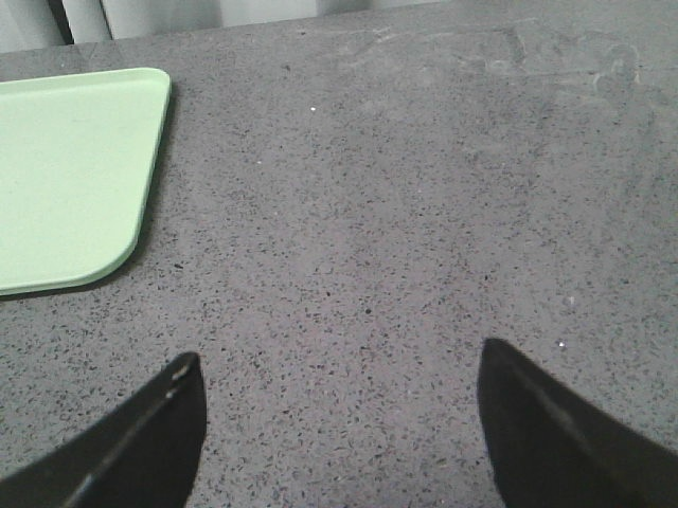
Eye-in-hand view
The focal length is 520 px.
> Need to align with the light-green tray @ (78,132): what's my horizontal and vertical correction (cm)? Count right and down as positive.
(-22.1, -0.2)
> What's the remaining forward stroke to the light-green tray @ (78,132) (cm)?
34.6
